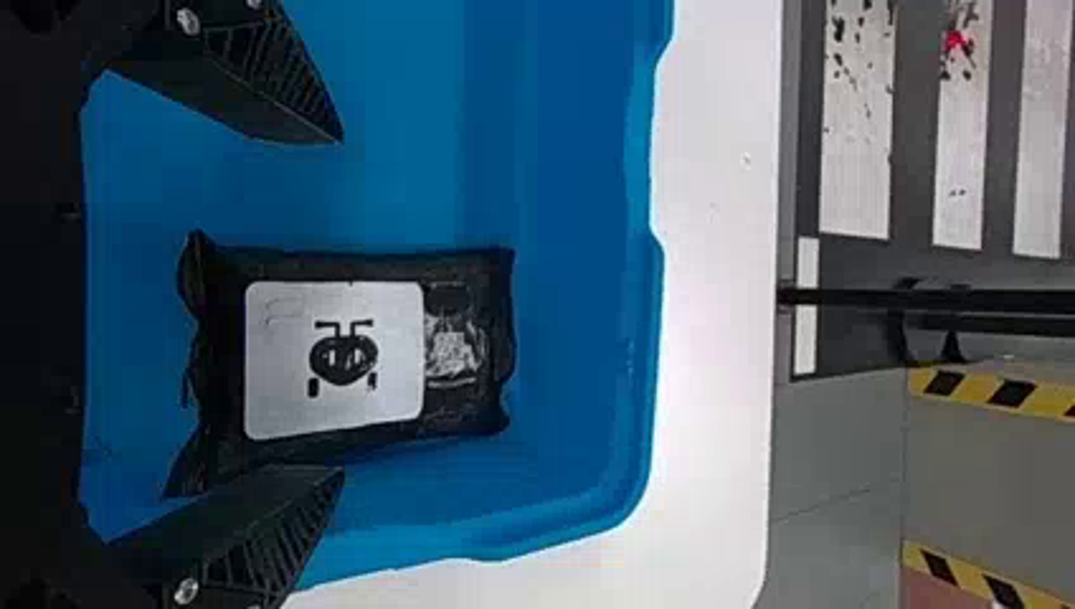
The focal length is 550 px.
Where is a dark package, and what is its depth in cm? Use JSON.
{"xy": [353, 348], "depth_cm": 22.0}
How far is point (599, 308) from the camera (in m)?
0.240
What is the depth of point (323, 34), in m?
0.231
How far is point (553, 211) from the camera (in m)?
0.261
